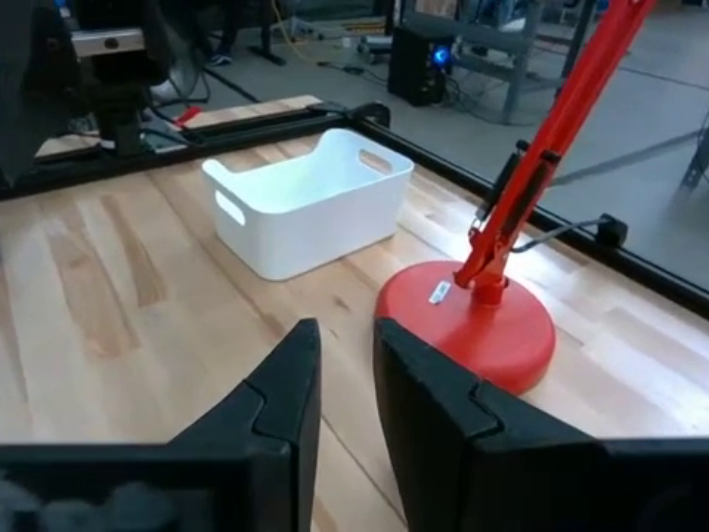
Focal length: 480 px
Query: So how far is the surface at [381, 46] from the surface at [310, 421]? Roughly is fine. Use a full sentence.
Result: The direct distance between the surface at [381, 46] and the surface at [310, 421] works out to 16 feet.
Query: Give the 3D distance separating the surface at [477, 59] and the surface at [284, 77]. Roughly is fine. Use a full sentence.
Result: The vector from the surface at [477, 59] to the surface at [284, 77] has a length of 5 feet.
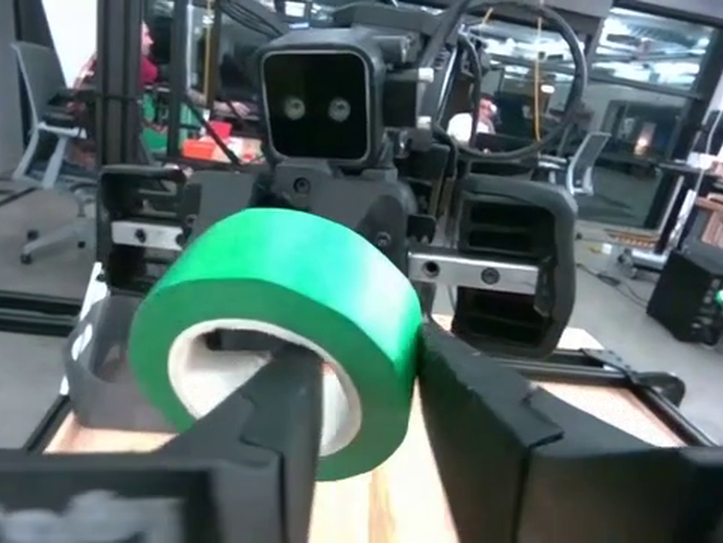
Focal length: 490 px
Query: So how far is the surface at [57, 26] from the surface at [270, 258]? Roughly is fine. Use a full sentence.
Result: The direct distance between the surface at [57, 26] and the surface at [270, 258] works out to 14 feet.
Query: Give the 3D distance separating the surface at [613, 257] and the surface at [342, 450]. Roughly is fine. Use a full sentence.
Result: The vector from the surface at [613, 257] to the surface at [342, 450] has a length of 17 feet.
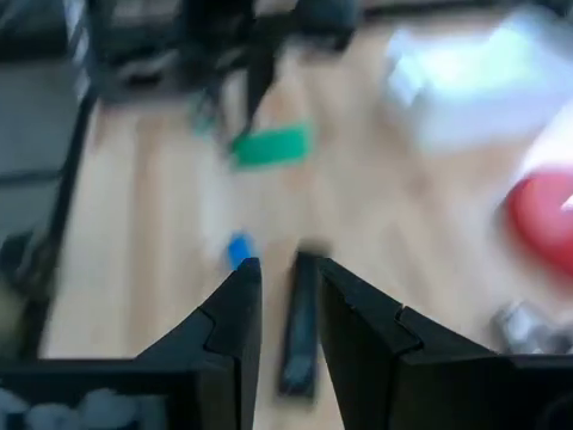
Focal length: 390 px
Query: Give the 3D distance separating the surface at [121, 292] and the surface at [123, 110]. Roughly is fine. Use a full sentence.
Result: The vector from the surface at [121, 292] to the surface at [123, 110] has a length of 1 foot.
